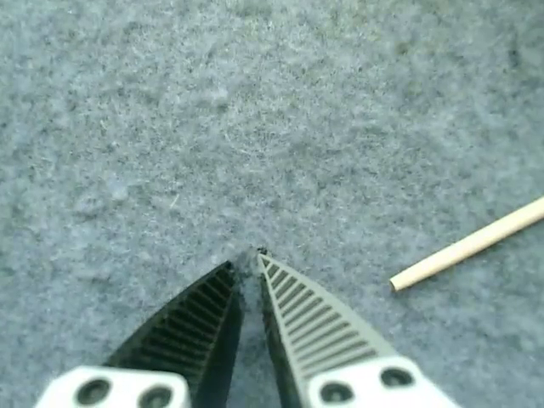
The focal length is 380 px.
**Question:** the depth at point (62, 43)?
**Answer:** 0.142 metres

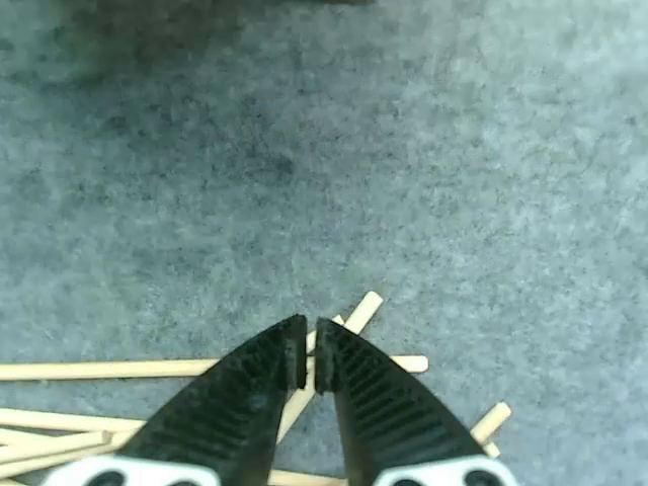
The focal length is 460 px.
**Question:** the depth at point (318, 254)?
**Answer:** 0.154 metres

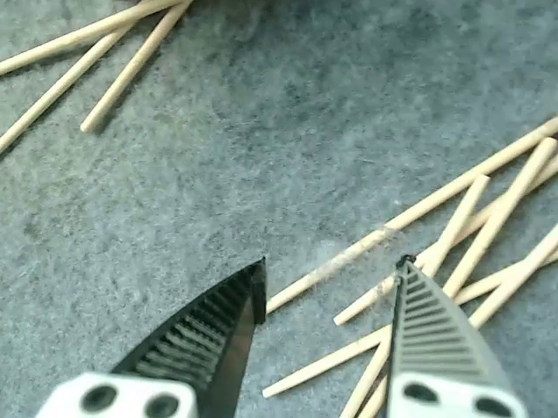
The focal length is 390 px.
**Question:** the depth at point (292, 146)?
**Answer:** 0.186 metres

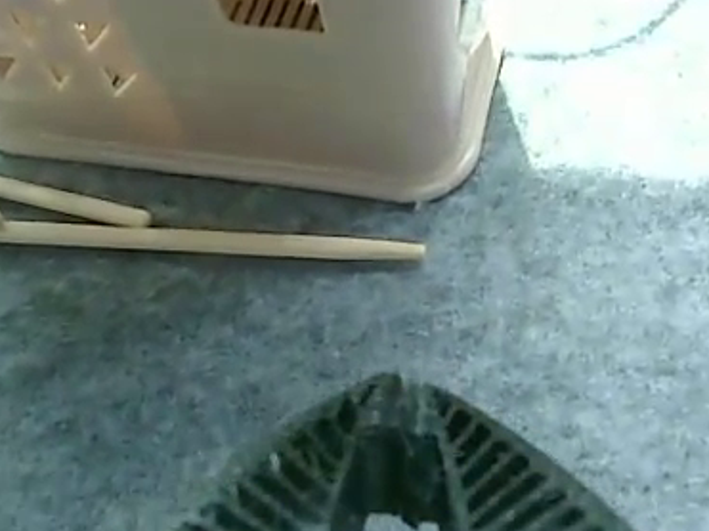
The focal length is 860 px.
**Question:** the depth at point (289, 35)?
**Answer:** 0.184 metres

